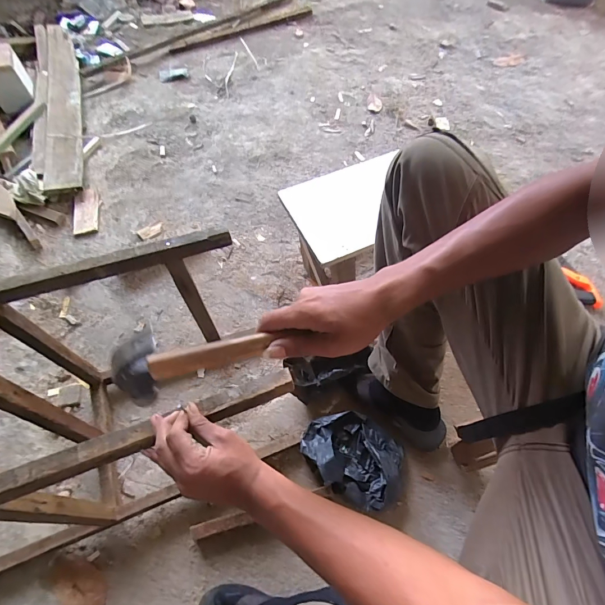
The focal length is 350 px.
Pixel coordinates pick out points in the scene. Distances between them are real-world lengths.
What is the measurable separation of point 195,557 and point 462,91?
1697 mm

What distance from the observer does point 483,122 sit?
4.058 ft

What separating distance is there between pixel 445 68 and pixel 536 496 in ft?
5.425

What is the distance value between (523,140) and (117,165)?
135.2 cm

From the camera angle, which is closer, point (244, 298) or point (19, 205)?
point (244, 298)

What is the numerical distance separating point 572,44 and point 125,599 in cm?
245.4

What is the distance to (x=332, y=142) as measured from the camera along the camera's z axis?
4.042 feet

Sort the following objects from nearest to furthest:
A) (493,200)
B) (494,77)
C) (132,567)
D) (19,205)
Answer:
1. (493,200)
2. (132,567)
3. (19,205)
4. (494,77)

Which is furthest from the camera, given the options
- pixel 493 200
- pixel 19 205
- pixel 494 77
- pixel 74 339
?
pixel 494 77

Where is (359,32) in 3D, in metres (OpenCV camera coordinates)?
(0.264, -1.176, 1.599)

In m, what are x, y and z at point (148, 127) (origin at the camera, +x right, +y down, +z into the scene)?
(-0.516, -0.592, 1.298)

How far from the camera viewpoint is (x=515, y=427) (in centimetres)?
38.4

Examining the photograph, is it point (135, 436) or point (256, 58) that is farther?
point (256, 58)

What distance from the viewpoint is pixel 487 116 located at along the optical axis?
1.255 metres

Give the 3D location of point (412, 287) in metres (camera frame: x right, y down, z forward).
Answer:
(0.106, -0.012, 0.322)

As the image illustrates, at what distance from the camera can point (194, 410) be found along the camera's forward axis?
40.9cm

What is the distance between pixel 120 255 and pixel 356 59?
142.1cm

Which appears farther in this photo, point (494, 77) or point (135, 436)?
point (494, 77)

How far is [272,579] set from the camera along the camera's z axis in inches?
23.46

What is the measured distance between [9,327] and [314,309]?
1.751 ft

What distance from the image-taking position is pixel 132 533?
0.645 meters

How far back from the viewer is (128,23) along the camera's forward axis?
1.625 metres

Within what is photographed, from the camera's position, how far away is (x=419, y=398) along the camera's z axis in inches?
23.22
